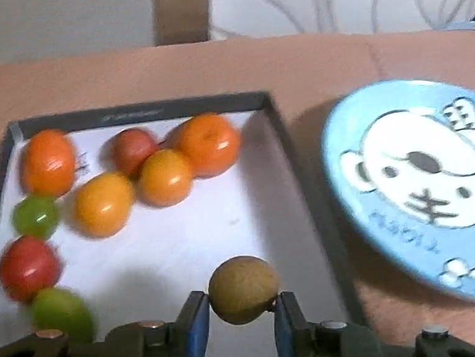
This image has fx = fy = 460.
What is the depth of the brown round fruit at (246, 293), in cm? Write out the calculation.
Physical size ~ 2.2 cm
Edges: (225, 261), (260, 315)
Apparent size = sqrt((260 - 225)**2 + (315 - 261)**2) = 64 px
Distance from the camera = focal length * physical size / apparent size = 460 * 2.2 / 64 = 15.8 cm
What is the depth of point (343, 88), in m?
0.386
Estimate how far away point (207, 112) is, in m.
0.293
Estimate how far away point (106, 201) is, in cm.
24.8
